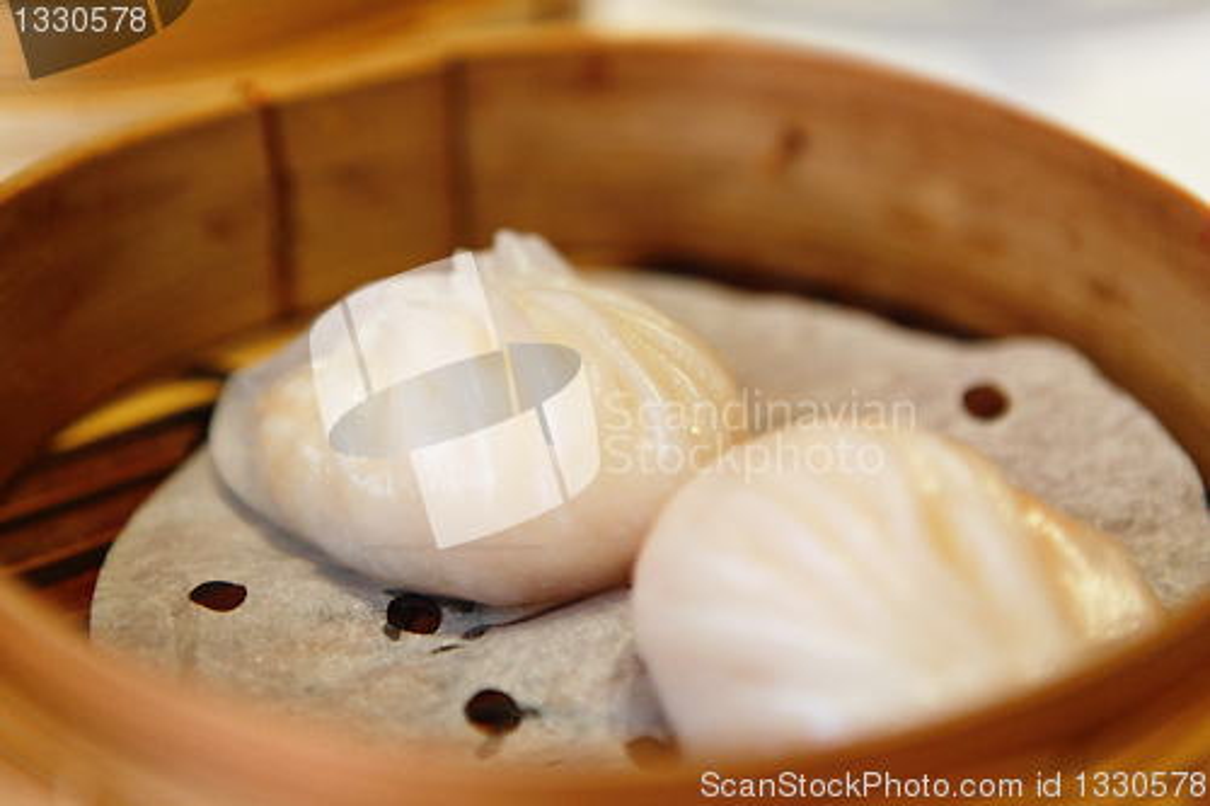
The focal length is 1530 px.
depth to the dim sum dumpling at (458, 427): 16.7 cm
the translucent dumpling wrapper at (865, 591) distance from the dim sum dumpling at (458, 427): 5.0 cm
estimated depth of the translucent dumpling wrapper at (865, 591): 14.1 cm
the translucent dumpling wrapper at (865, 591) long side: 4.7 cm
